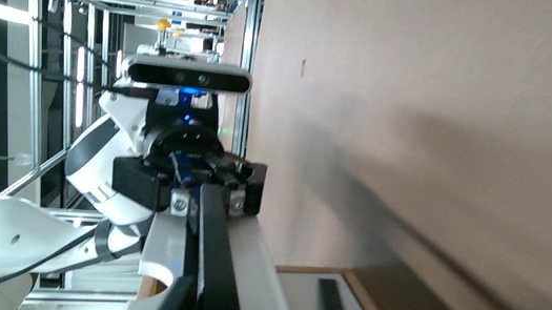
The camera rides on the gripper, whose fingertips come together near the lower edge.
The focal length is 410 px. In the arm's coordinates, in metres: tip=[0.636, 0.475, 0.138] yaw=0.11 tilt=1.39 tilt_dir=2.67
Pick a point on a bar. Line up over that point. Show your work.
Bar: pixel (216, 266)
Spot straight below the gripper: (539, 301)
Offset right in the image ~ 0.004 m
Offset up in the image ~ 0.012 m
Image right, in the arm's axes = (cos(yaw), sin(yaw)) = (cos(0.11), sin(0.11)) = (0.994, 0.110)
Image up, in the arm's axes = (-sin(yaw), cos(yaw)) = (-0.110, 0.994)
Move = offset right * image right + offset up * image up = 0.004 * (0.994, 0.110) + 0.012 * (-0.110, 0.994) = (0.003, 0.012) m
Goal = tip + move = (0.636, 0.475) + (0.003, 0.012) = (0.639, 0.487) m
Length of the move = sqrt(0.003**2 + 0.012**2) = 0.012 m
Lined up before the move (within 0.02 m)? 0.012 < 0.02, so yes
